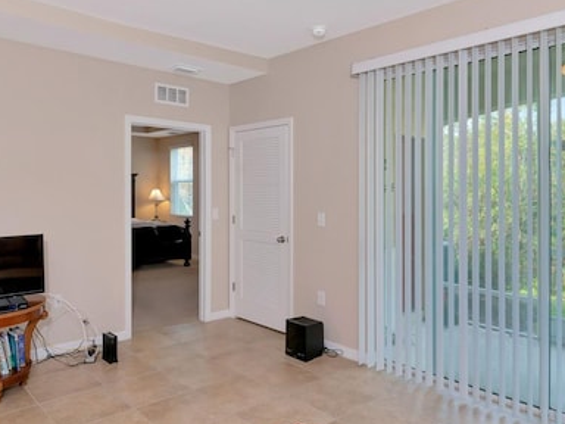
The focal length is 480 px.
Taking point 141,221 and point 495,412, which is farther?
point 141,221

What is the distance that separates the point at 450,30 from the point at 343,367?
8.40 feet

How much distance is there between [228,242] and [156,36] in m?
2.22

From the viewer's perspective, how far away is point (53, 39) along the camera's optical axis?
3.61 meters

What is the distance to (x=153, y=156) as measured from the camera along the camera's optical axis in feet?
33.9

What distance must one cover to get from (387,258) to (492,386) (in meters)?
1.10

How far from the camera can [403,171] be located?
3506 mm

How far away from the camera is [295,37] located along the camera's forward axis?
406 centimetres

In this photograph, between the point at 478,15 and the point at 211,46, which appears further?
the point at 211,46

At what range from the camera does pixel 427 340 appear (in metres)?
3.41

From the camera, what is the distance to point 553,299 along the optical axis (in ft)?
9.29

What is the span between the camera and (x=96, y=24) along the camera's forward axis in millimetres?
3532

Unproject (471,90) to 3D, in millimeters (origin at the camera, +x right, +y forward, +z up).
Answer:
(1211, 3154, 776)

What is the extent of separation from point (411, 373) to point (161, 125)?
3.11 m

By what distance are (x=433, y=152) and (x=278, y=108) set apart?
5.67 ft

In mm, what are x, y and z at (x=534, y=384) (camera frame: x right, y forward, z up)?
(1519, 2929, -1046)

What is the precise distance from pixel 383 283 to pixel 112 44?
2.81 m

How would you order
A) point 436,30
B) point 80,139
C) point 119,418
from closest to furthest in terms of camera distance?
point 119,418 → point 436,30 → point 80,139

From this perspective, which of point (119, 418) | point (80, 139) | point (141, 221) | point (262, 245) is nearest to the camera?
point (119, 418)

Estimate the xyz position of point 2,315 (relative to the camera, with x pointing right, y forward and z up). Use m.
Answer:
(-1.83, 3.06, -0.68)

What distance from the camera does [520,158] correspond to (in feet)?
9.64

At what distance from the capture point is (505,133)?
300 centimetres

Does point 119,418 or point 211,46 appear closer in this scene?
point 119,418
